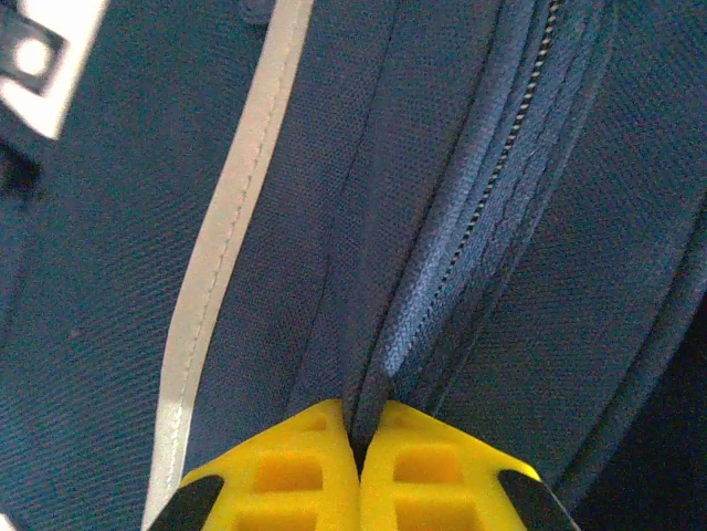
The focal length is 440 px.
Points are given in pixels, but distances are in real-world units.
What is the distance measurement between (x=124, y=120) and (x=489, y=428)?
151 mm

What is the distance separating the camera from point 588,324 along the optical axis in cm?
9.9

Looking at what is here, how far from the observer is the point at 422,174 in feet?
0.26

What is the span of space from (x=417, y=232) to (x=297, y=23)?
0.246 feet

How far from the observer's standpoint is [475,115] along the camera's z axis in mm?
75

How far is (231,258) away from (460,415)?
0.07m

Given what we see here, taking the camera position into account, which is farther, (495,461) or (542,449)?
(542,449)

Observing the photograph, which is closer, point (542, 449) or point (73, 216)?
point (542, 449)

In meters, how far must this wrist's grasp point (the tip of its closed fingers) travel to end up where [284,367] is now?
0.03

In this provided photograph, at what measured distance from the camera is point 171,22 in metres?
0.14

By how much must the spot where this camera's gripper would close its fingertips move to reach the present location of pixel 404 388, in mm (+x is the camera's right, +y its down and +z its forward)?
(9, -8, -1)

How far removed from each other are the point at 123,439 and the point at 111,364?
0.02 m

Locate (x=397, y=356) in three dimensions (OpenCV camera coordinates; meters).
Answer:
(0.008, 0.017, 0.081)

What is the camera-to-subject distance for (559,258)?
0.10m

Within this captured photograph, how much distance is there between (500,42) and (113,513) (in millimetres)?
164

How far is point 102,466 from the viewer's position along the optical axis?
0.14 metres

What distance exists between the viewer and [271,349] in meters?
0.12

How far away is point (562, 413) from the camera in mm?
99

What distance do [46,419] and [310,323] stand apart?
0.10 meters

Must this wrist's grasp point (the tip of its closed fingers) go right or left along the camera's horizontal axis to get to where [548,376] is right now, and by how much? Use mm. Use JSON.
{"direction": "right", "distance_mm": 43}

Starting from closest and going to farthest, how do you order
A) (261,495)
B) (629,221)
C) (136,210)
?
(261,495), (629,221), (136,210)

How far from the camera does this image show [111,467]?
0.13 meters

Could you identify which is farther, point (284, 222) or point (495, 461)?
point (284, 222)

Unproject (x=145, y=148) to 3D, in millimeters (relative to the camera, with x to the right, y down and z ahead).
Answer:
(-69, -38, 143)

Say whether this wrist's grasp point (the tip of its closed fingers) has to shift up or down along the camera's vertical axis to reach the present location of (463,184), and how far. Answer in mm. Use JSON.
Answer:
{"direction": "up", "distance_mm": 49}

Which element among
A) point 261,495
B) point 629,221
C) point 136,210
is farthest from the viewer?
point 136,210

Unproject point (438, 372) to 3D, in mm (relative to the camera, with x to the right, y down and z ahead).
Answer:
(19, 25, 99)
